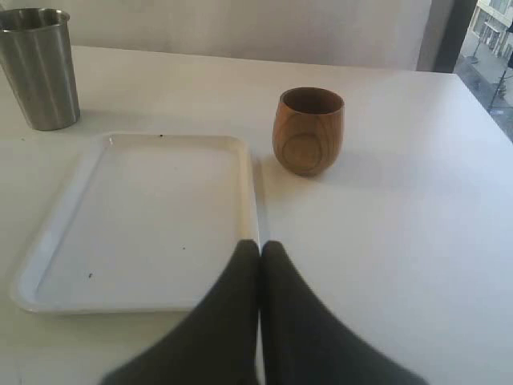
Prompt: When the white tray at [150, 216] is moved to the wooden cup, does it go right or left in the photo?
Response: right

Prompt: Toward the wooden cup in the image: is the white tray at [150, 216] moved up or down?
Response: up

Prompt: Estimate the width of the wooden cup: is it below 1.5 inches? True or false?
Response: false

